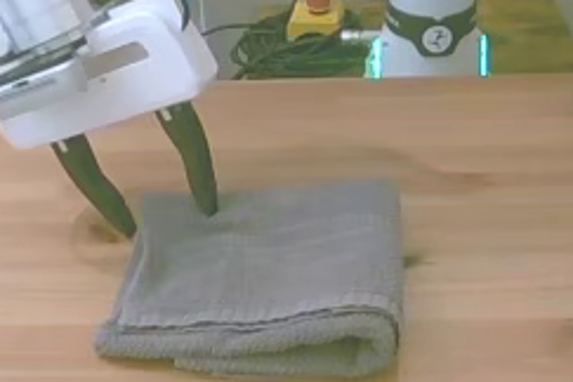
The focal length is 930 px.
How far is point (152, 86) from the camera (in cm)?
67.9
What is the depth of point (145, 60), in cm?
67.0
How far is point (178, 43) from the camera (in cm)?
65.9
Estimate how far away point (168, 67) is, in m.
0.67
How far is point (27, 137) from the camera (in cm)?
75.1
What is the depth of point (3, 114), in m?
0.75
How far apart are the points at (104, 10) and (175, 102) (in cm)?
8.5
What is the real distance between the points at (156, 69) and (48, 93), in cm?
10.5
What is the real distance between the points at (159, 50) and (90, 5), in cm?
6.2
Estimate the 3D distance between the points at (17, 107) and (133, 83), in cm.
11.6
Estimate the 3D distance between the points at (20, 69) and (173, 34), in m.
0.14
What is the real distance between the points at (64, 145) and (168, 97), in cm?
12.1
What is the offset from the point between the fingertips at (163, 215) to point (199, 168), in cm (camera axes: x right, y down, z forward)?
3.3, -4.0, -3.6
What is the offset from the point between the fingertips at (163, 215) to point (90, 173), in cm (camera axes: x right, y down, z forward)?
-5.9, -3.5, -0.6
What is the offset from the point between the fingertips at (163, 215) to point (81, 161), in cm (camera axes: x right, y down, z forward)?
-6.5, -4.5, -1.1
